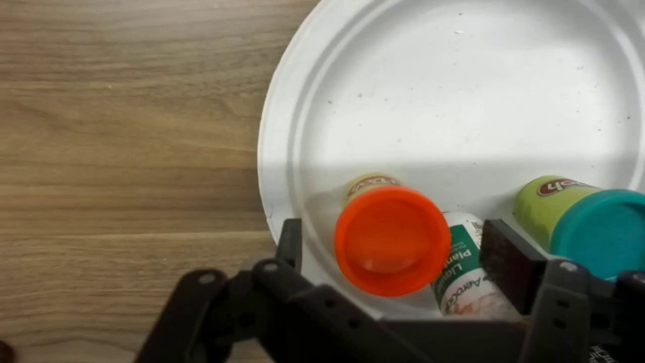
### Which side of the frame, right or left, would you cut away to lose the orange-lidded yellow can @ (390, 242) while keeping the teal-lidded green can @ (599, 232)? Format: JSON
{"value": "left"}

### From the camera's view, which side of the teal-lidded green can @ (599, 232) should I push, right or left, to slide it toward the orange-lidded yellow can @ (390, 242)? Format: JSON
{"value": "right"}

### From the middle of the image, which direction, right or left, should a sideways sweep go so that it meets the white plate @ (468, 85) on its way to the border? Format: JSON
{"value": "right"}

